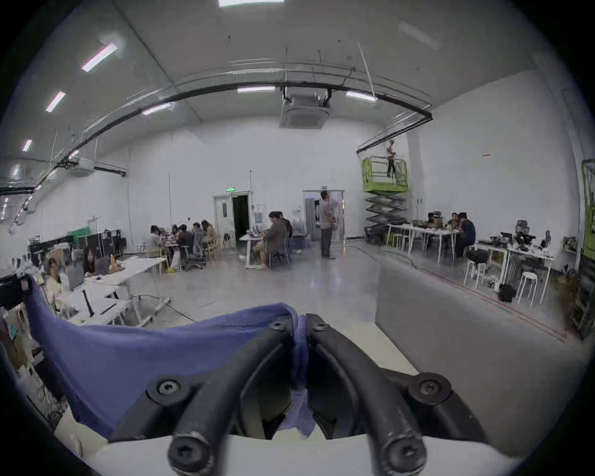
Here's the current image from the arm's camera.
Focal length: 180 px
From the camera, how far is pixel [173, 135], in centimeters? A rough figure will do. Somewhere near 557 centimeters.
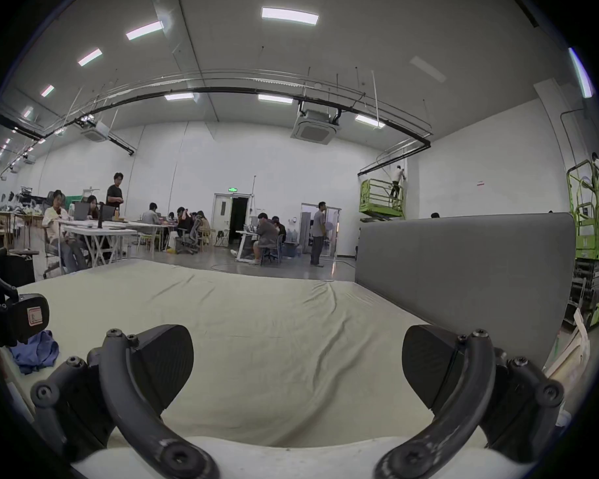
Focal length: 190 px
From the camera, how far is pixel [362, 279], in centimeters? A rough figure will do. Somewhere near 142 centimeters.
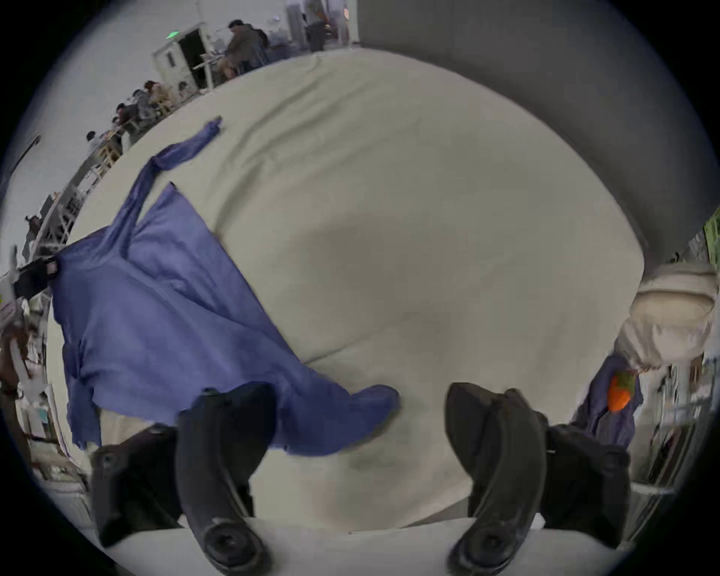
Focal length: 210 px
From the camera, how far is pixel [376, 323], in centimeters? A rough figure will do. Somewhere near 14 centimeters.
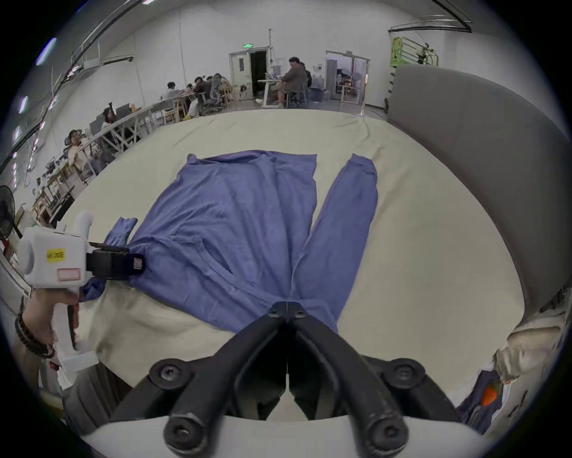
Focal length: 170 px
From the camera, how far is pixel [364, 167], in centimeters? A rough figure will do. Somewhere near 42 centimeters.
